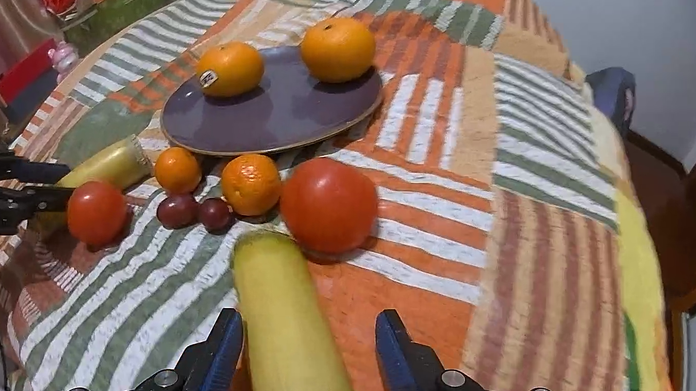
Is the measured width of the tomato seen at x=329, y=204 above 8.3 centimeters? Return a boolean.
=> false
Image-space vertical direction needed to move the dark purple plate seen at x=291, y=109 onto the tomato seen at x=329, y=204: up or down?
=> down
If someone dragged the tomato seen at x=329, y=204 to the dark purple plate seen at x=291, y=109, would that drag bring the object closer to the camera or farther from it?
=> farther
